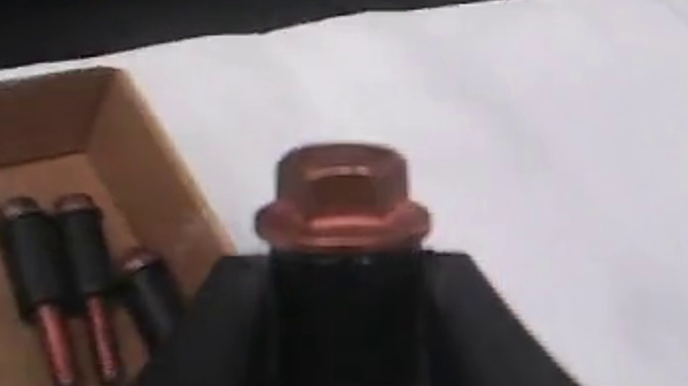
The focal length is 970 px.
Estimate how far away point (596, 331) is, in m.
0.414
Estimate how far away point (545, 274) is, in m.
0.425
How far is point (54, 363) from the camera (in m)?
0.307
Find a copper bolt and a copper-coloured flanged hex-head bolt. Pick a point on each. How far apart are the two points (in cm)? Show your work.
Copper bolt: pixel (340, 201), depth ≈ 10.7 cm
Copper-coloured flanged hex-head bolt: pixel (28, 237), depth ≈ 32.7 cm
Offset in the image plane ≈ 11.2 cm
Depth offset = 32.7 − 10.7 = 22.0 cm
Total distance = √(offset in the image plane² + depth offset²) = √(11.2² + 22.0²) = 24.7 cm
